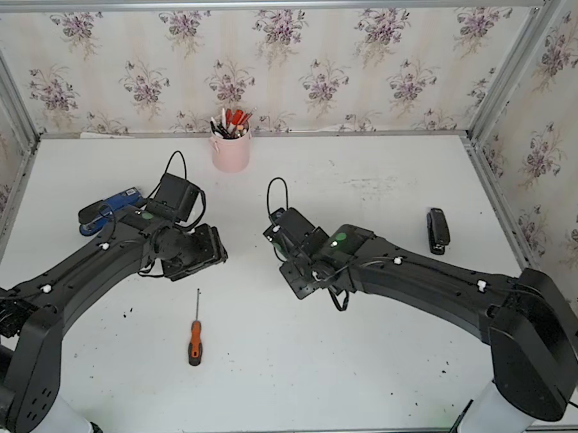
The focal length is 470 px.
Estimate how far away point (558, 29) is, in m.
0.981
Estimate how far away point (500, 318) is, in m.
0.455
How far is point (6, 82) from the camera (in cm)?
110.1
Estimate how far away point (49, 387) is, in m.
0.473
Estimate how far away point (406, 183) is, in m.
1.136
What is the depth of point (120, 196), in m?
1.052
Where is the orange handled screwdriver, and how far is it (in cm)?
(195, 348), 85.2 cm
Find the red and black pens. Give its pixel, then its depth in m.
(232, 125), 1.110 m
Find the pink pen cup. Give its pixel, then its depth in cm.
(229, 155), 114.0 cm
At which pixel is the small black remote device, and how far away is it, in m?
(437, 225), 1.011 m
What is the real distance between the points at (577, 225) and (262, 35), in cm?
76.2
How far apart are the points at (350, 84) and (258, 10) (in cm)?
30.8
